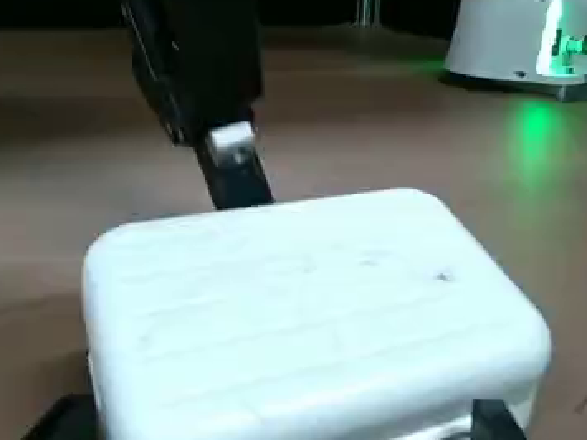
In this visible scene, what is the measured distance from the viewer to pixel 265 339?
0.141 m

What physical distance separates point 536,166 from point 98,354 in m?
0.344

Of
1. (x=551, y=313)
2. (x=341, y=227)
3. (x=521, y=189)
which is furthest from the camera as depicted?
(x=521, y=189)

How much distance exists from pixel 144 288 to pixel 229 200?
0.096 metres

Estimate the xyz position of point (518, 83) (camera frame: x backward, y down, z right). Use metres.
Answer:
(-0.644, -0.140, 0.231)

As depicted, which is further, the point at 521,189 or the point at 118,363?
the point at 521,189

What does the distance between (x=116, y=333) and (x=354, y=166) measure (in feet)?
0.925

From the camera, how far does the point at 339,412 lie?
0.134 m

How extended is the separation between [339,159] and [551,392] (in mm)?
246

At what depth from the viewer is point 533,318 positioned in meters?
0.155

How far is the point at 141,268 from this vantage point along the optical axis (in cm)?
15.7

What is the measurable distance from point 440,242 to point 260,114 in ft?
1.254

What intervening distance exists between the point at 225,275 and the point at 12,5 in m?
1.111

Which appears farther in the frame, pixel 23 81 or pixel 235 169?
pixel 23 81

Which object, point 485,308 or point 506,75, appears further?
point 506,75

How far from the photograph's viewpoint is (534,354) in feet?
0.494

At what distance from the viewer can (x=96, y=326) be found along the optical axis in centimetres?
14.8

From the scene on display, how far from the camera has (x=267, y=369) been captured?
13.6 centimetres

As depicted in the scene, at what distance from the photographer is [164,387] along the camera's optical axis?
13.1 centimetres

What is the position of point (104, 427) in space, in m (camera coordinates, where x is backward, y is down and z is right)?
(-0.137, 0.043, -0.039)

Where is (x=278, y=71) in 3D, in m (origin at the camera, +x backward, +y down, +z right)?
(-0.738, -0.172, -0.017)

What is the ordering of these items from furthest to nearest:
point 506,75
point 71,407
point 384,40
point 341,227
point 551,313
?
point 384,40 → point 506,75 → point 551,313 → point 341,227 → point 71,407

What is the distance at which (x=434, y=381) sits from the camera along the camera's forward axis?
14.1 centimetres
